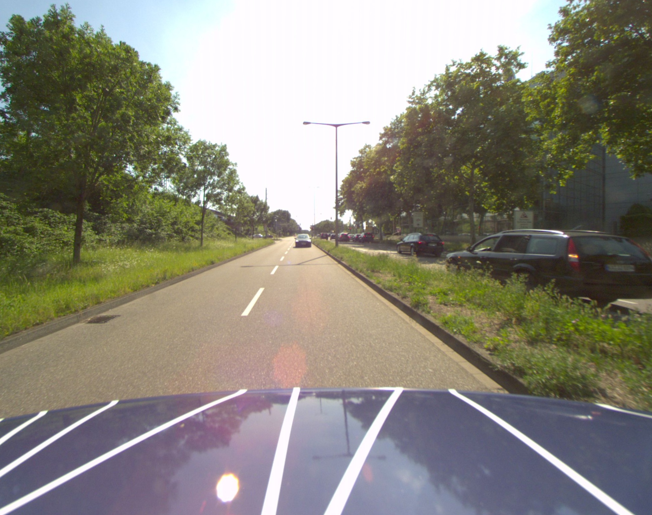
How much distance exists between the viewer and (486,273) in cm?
665

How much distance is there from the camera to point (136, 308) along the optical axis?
690 centimetres

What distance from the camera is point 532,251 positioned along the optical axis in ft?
22.1

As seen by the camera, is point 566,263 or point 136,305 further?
point 136,305

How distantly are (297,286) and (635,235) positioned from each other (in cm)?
2745

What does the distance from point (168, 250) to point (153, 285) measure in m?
11.3

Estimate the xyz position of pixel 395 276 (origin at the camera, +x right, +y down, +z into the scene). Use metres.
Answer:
(2.03, 0.54, 9.55)

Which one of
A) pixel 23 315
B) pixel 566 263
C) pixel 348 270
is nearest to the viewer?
pixel 23 315

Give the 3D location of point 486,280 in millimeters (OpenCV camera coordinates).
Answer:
(3244, 445, 6663)

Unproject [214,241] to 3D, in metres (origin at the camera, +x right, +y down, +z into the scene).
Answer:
(-12.02, -1.70, 31.22)

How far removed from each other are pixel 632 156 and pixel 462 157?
8660 millimetres

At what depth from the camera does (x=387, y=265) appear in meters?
11.0

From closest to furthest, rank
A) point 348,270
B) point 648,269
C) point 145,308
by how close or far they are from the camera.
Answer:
1. point 648,269
2. point 145,308
3. point 348,270

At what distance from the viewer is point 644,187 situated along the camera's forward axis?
43989 mm

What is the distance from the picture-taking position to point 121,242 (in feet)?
56.9

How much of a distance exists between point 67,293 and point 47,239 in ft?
31.8

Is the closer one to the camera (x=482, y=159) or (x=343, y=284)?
(x=343, y=284)

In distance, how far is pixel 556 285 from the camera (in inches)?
242

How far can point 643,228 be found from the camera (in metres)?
23.6

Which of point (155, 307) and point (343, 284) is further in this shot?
point (343, 284)

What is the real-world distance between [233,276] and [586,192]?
2217 inches

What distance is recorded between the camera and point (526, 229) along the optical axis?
20983 millimetres

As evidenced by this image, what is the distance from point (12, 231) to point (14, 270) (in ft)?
11.3
